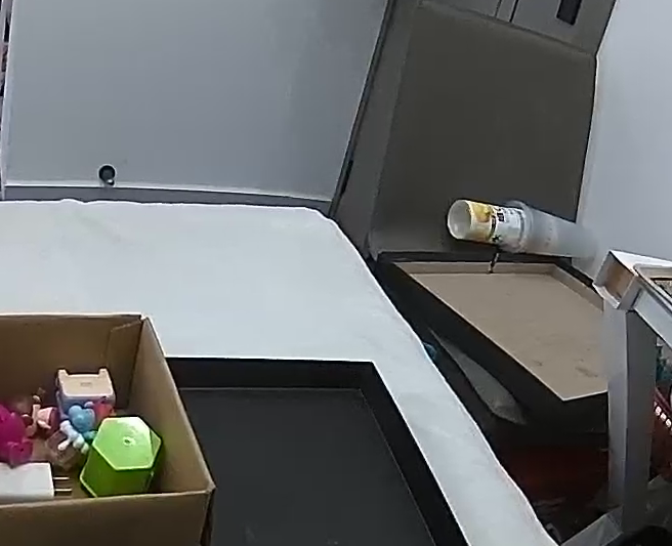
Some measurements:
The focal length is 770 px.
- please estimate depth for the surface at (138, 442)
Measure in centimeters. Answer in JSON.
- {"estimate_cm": 50.6}
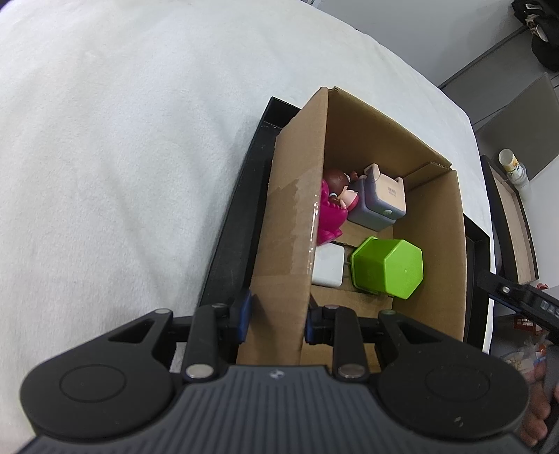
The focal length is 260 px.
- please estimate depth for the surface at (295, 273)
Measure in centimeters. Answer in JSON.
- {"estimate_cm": 12.0}
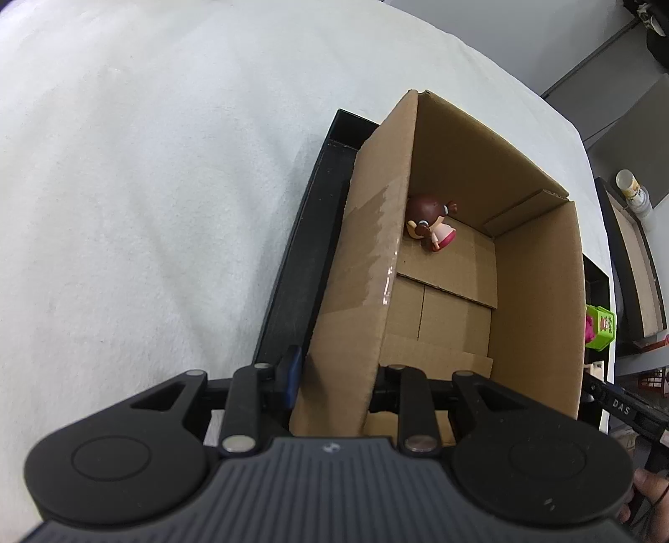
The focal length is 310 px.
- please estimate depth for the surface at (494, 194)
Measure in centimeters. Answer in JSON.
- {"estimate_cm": 19.6}
